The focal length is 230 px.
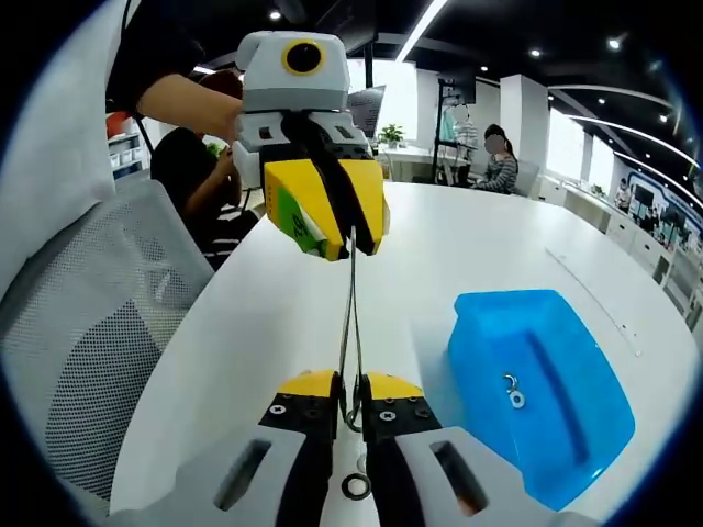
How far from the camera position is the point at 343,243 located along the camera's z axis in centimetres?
7.5

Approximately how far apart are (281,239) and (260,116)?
248 millimetres

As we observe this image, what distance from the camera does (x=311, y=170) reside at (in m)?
0.09

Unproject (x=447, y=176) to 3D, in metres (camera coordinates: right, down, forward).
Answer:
(0.946, -0.913, 2.042)

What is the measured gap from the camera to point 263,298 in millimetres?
237

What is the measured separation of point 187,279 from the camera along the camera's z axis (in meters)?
0.24

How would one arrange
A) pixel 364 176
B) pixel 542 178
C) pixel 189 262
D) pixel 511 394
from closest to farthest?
1. pixel 364 176
2. pixel 511 394
3. pixel 189 262
4. pixel 542 178

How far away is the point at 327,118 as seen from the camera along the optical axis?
0.14 metres

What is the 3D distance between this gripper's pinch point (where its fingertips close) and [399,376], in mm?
51

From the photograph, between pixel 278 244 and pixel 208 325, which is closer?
pixel 208 325

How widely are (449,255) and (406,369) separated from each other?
0.670 feet

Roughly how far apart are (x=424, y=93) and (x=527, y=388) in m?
4.75

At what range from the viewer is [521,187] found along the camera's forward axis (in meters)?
1.66

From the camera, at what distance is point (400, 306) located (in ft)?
0.74

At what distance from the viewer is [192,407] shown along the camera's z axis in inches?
4.77

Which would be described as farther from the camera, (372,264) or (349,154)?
(372,264)

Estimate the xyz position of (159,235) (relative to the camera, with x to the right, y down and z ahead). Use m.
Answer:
(-0.239, -0.040, 0.212)

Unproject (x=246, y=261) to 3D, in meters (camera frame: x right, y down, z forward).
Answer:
(-0.148, -0.009, 0.300)

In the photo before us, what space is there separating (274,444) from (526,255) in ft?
1.41

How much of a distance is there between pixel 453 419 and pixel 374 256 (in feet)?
0.74

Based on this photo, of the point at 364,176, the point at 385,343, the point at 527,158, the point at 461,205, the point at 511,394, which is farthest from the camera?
the point at 527,158

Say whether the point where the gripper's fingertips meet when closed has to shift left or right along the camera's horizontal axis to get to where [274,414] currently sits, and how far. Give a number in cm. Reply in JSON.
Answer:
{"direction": "left", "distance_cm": 3.1}

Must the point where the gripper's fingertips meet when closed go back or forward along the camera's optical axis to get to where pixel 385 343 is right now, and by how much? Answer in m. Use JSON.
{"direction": "forward", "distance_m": 0.063}

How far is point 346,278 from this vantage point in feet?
0.88

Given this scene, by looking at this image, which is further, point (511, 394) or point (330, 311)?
point (330, 311)

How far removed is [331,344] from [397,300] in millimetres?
86

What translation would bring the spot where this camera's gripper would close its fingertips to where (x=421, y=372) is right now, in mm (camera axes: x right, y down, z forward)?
(49, 20, 36)
